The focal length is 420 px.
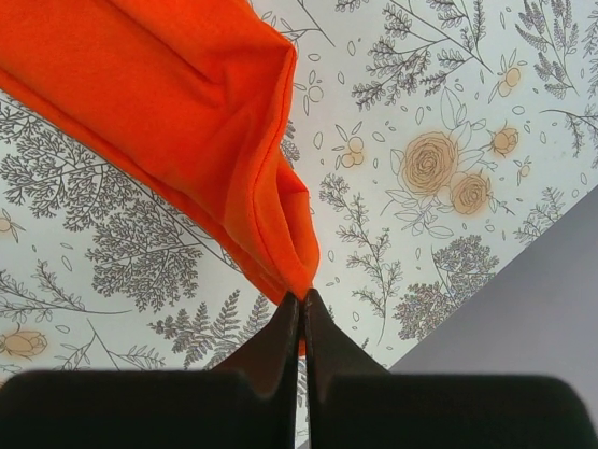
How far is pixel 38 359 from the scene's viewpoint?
227mm

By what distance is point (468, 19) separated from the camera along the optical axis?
0.764 feet

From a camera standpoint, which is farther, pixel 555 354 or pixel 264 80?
pixel 555 354

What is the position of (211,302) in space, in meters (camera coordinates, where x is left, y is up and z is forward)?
(0.051, -0.045, 0.247)

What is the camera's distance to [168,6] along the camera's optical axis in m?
0.170

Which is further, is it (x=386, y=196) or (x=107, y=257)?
(x=386, y=196)

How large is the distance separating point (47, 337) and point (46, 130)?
0.110m

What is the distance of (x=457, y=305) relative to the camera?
0.307m

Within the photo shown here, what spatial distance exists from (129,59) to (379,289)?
7.69 inches

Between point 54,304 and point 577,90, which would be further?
point 577,90

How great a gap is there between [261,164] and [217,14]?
0.213 ft

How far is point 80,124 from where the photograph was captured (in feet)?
0.621

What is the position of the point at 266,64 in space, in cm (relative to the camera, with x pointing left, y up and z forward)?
(1.4, 7.0, 18.8)

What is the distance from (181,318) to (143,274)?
1.40 inches

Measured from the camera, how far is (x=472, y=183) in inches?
10.74

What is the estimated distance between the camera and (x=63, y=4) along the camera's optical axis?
0.168 meters

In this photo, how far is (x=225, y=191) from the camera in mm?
191
